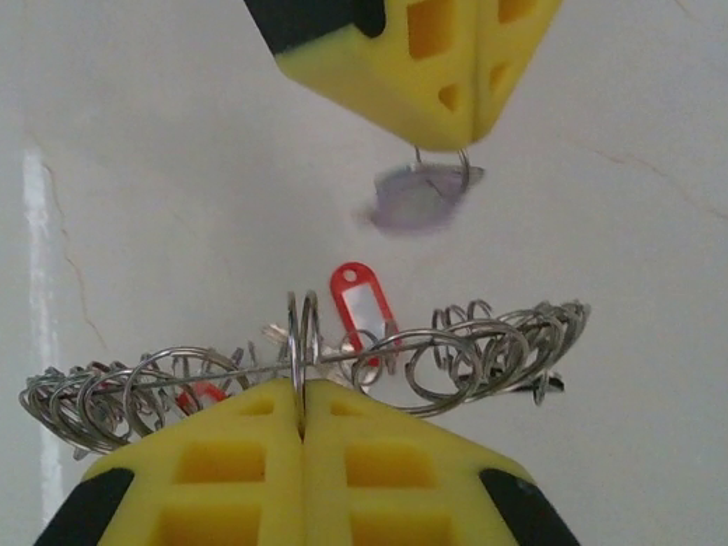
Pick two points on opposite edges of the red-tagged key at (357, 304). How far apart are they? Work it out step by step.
Real size ≈ 2.2 cm
Endpoints: (339, 312), (384, 294)
Size in pixels = √((384 - 339)² + (312 - 294)²) = 48 px
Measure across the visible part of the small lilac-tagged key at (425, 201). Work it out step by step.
Real size ≈ 3.4 cm
Endpoints: (425, 163), (425, 230)
Size in pixels = 230 - 163 = 67 px
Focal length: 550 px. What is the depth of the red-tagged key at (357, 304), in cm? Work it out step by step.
Depth = focal length · real size / size in pixels = 550 · 2.2 / 48 = 25.2 cm
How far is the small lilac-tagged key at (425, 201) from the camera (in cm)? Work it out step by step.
Depth = focal length · real size / size in pixels = 550 · 3.4 / 67 = 27.9 cm
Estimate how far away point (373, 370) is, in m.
0.241
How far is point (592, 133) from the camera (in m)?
0.285
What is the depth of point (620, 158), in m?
0.281
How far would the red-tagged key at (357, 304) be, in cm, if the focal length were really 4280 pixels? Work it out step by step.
Depth = focal length · real size / size in pixels = 4280 · 2.2 / 48 = 196.2 cm
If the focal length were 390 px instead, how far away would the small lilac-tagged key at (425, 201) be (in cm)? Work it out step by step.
Depth = focal length · real size / size in pixels = 390 · 3.4 / 67 = 19.8 cm
